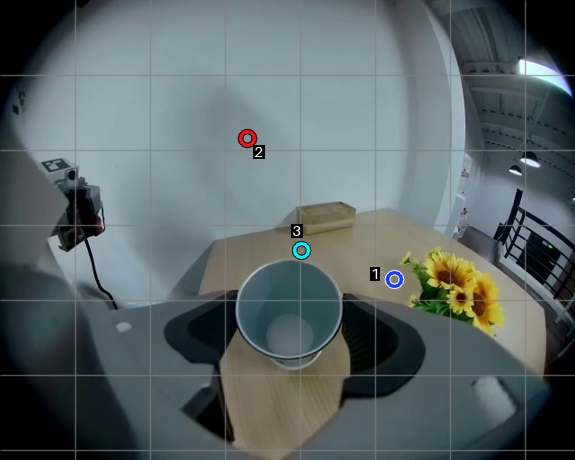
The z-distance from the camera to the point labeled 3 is 445 mm.
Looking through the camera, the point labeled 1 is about 301 mm away.
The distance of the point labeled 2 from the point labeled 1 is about 630 mm.
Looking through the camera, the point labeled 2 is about 407 mm away.
